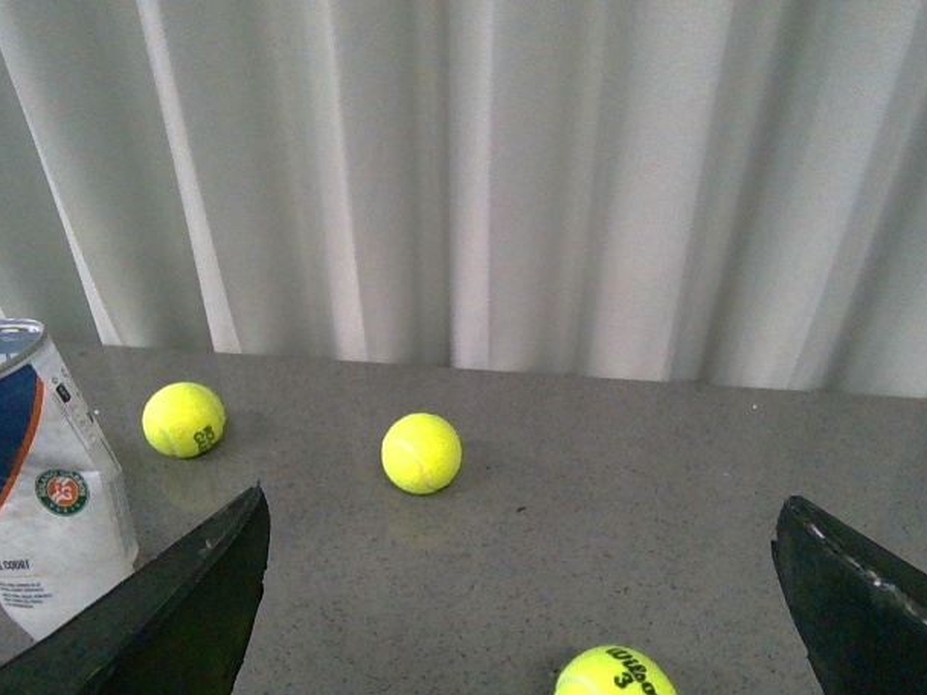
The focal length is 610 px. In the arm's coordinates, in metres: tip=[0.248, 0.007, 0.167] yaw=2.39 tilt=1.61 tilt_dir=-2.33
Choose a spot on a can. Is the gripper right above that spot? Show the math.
Can: pixel (43, 474)
Where the gripper would land: below the picture
Error right in the picture: about -0.225 m
Error up in the picture: about 0.169 m
Picture right, in the arm's axes = (cos(yaw), sin(yaw)) = (cos(2.39), sin(2.39)) = (-0.731, 0.683)
Picture up, in the arm's axes = (-sin(yaw), cos(yaw)) = (-0.683, -0.731)
Move = error right * picture right + error up * picture up = -0.225 * (-0.731, 0.683) + 0.169 * (-0.683, -0.731) = (0.049, -0.277) m
New position = tip + move = (0.248, 0.007) + (0.049, -0.277) = (0.297, -0.270) m
Length of the move = sqrt(0.049^2 + (-0.277)^2) = 0.281 m
Lined up (within 0.02 m)? 0.281 >= 0.02, so no
